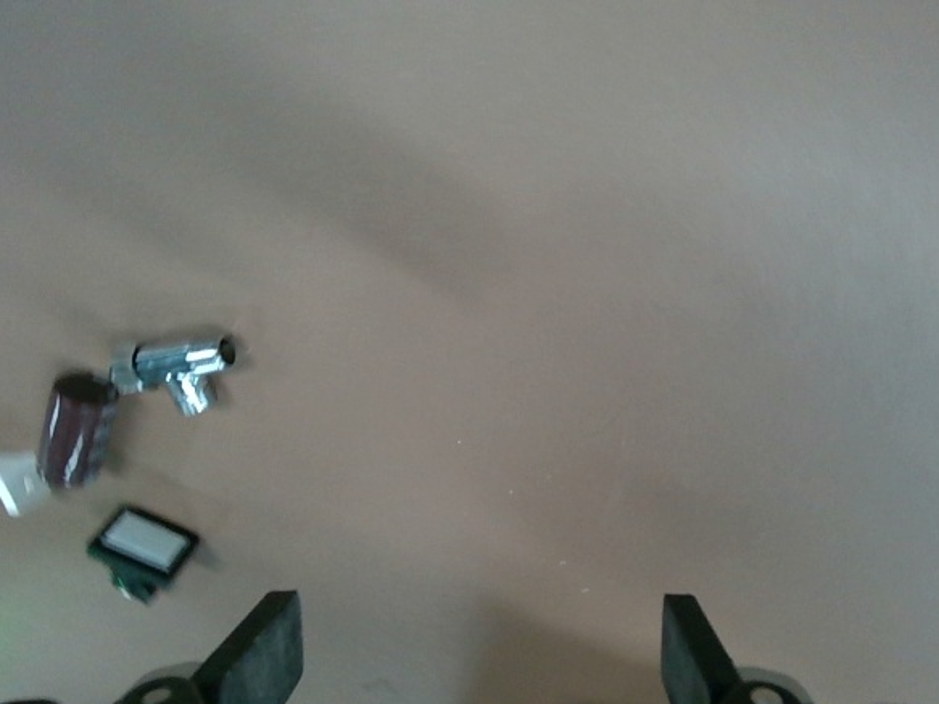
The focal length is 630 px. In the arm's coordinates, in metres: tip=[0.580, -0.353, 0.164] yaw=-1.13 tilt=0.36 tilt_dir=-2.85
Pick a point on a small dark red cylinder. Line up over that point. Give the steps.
Small dark red cylinder: at (76, 429)
Going straight down, the gripper lands at: (516, 370)
Error right in the image ~ -0.231 m
Error up in the image ~ -0.026 m
Image right, in the arm's axes = (cos(yaw), sin(yaw)) = (cos(-1.13), sin(-1.13)) = (0.427, -0.904)
Image up, in the arm's axes = (-sin(yaw), cos(yaw)) = (0.904, 0.427)
Move = error right * image right + error up * image up = -0.231 * (0.427, -0.904) + (-0.026) * (0.904, 0.427) = (-0.122, 0.198) m
New position = tip + move = (0.580, -0.353) + (-0.122, 0.198) = (0.458, -0.155) m
Length of the move = sqrt((-0.122)**2 + 0.198**2) = 0.233 m
Lined up before the move (within 0.02 m)? 0.233 >= 0.02, so no
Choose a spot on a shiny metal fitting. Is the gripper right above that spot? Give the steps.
Shiny metal fitting: at (177, 368)
Going straight down, the gripper lands at: (516, 370)
Error right in the image ~ -0.169 m
Error up in the image ~ 0.008 m
Image right, in the arm's axes = (cos(yaw), sin(yaw)) = (cos(-1.13), sin(-1.13)) = (0.427, -0.904)
Image up, in the arm's axes = (-sin(yaw), cos(yaw)) = (0.904, 0.427)
Move = error right * image right + error up * image up = -0.169 * (0.427, -0.904) + 0.008 * (0.904, 0.427) = (-0.065, 0.156) m
New position = tip + move = (0.580, -0.353) + (-0.065, 0.156) = (0.515, -0.197) m
Length of the move = sqrt((-0.065)**2 + 0.156**2) = 0.169 m
Lined up (within 0.02 m)? 0.169 >= 0.02, so no
